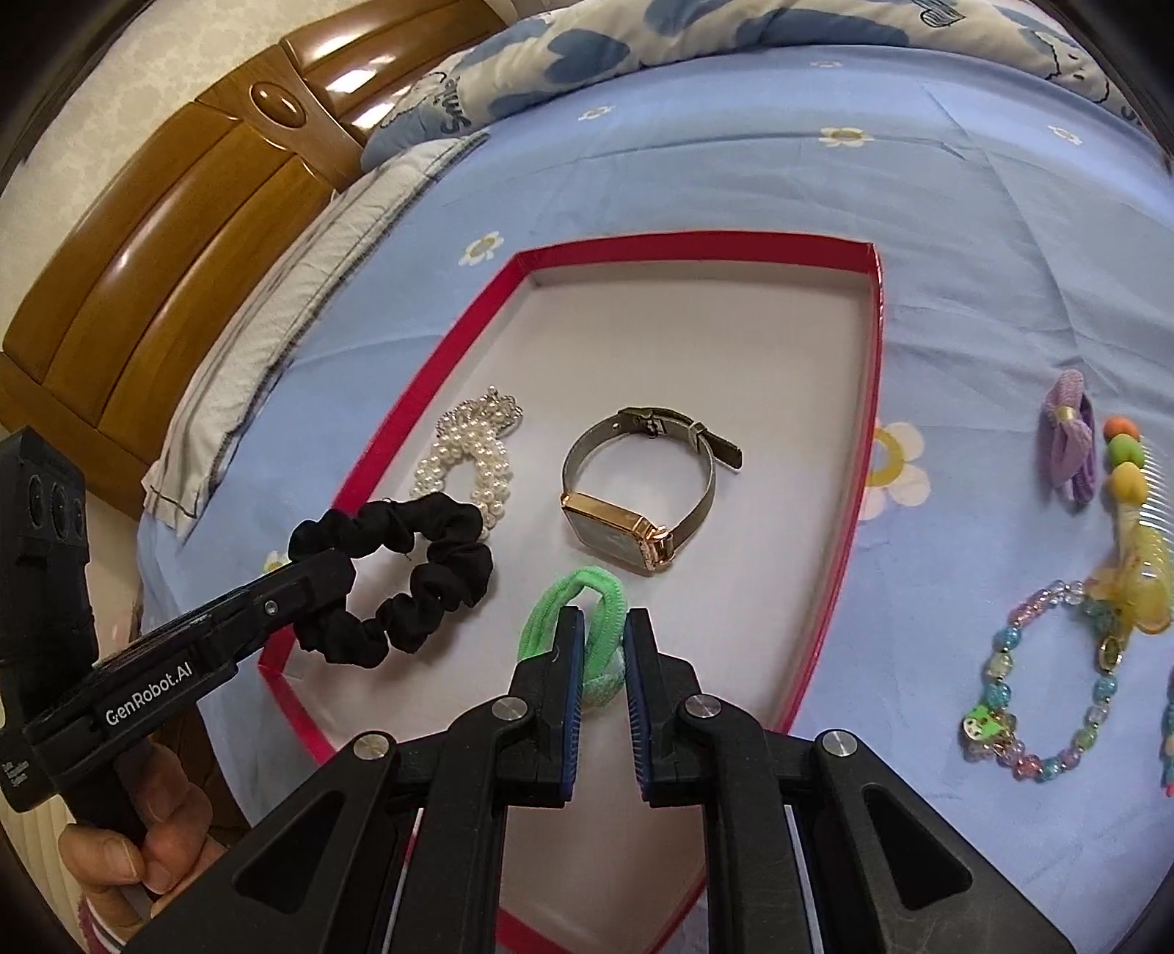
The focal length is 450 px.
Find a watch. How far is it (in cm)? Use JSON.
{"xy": [621, 534], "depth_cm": 13.9}
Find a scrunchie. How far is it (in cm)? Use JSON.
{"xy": [458, 568], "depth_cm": 15.8}
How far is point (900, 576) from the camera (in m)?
0.12
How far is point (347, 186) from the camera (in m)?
0.73
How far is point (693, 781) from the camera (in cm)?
6.5
